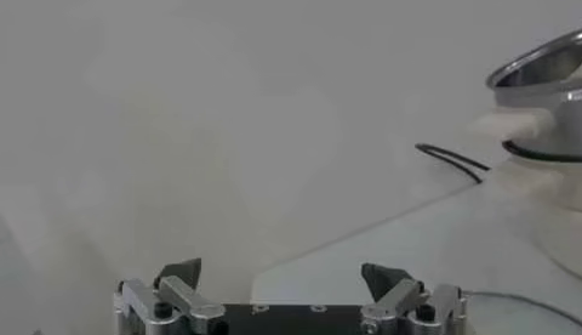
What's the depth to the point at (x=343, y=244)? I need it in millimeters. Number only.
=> 733
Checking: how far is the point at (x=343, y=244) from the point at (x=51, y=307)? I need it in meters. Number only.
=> 0.505
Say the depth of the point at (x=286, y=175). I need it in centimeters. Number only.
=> 72.5
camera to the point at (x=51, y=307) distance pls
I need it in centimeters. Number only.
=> 61.3
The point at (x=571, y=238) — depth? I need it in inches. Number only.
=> 16.7
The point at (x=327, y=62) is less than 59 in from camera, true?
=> Yes
